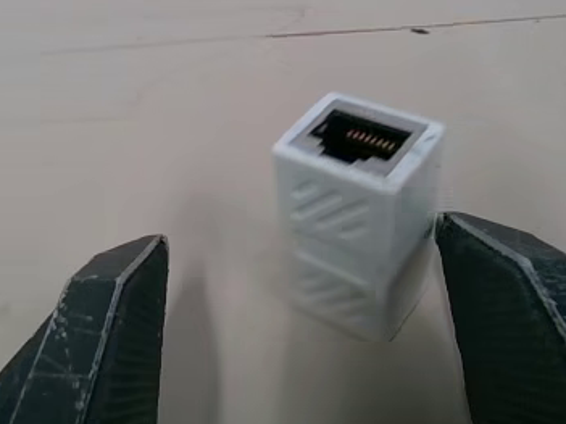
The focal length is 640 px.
**Question:** how far away is the point at 231,49 from the camera in this shot
**Answer:** 179 mm.

**Question:** how far away is the white coupler seen at 355,213 from the camera in this shot
**Answer:** 91 mm.

**Question:** how far away is the point at 416,42 from the camera in this shot
**Answer:** 173 mm.

**Question:** how far away is the point at 265,363 from the camera in this shot
**Answer:** 102 mm.

**Question:** how far away is the point at 437,166 from the camera in this shot
**Answer:** 97 mm.

**Question:** how far away is the point at 328,71 from the camera in this shot
**Answer:** 165 mm.

**Question:** what is distance of the point at 213,271 to the camera
**Answer:** 117 mm.

**Question:** The point at 210,245 is how far from the camera?
**Answer:** 121 mm.

